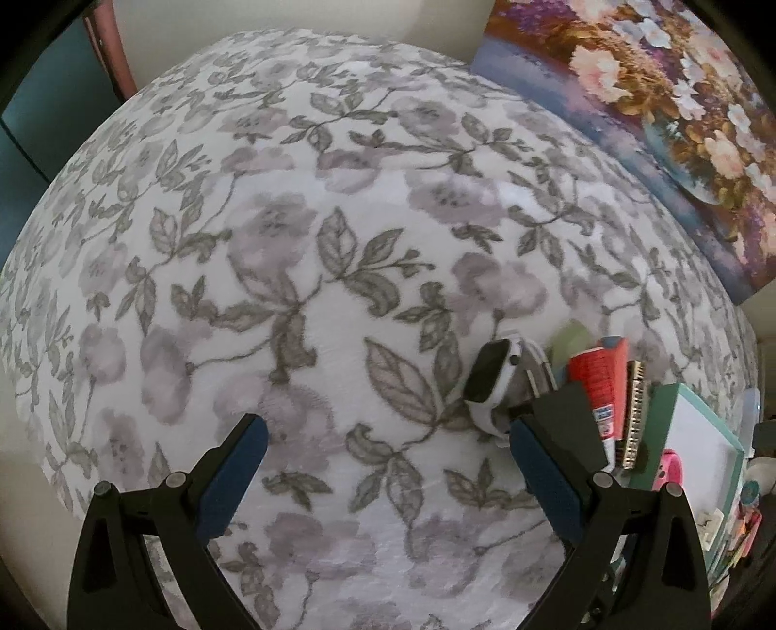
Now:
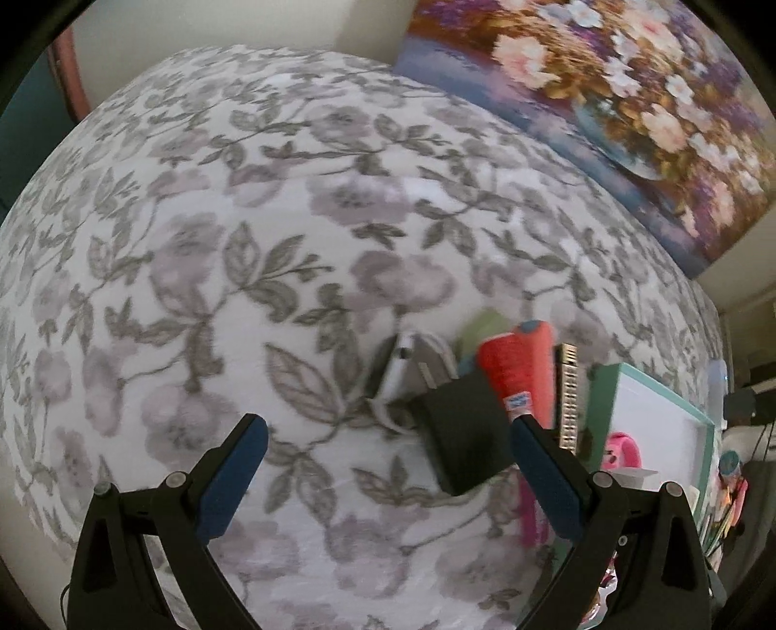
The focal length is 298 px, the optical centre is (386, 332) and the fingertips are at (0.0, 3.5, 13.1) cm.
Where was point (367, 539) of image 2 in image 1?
[447, 539]
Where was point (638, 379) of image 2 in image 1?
[690, 400]
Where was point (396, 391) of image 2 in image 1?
[503, 396]
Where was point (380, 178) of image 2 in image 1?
[475, 179]
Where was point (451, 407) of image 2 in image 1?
[550, 415]
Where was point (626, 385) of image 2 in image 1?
[680, 405]
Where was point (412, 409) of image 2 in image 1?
[513, 414]
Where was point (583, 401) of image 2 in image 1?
[643, 417]
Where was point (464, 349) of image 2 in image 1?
[554, 359]
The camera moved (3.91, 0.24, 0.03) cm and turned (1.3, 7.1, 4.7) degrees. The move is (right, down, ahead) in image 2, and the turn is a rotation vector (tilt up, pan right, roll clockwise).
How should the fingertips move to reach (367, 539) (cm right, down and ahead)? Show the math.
Same point in image 1: (447, 539)
Lens distortion: too large to triangulate
Depth ≈ 14.3 cm
Right of the camera ≈ -1.1 cm
Down from the camera ≈ 12.0 cm
Offset = (right, down, depth) - fingertips = (-1.1, 12.0, 14.3) - (0.0, 3.5, 13.1) = (-1.1, 8.5, 1.2) cm
Between the fingers? no
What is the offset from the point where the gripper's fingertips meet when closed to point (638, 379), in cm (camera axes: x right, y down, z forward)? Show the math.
Same point in image 1: (690, 400)
Lens distortion: too large to triangulate
Depth ≈ 18.8 cm
Right of the camera ≈ 22.0 cm
Down from the camera ≈ 4.1 cm
Offset = (right, down, depth) - fingertips = (22.0, 4.1, 18.8) - (0.0, 3.5, 13.1) = (22.0, 0.6, 5.7) cm
Between the fingers? no
